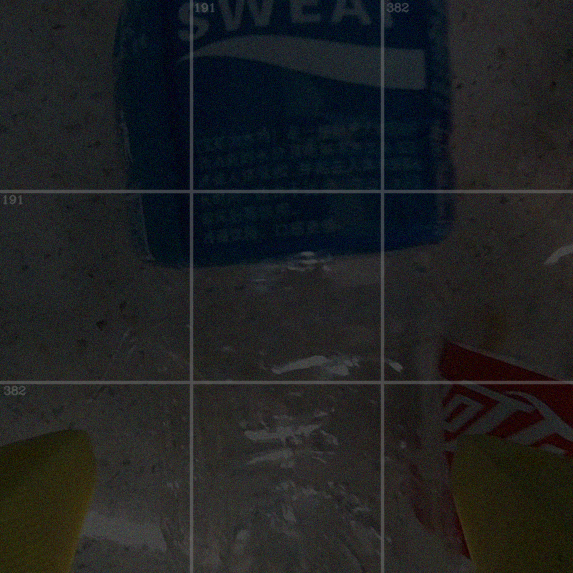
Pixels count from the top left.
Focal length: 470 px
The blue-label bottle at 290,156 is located 6.0 cm from the end effector's fingertips.
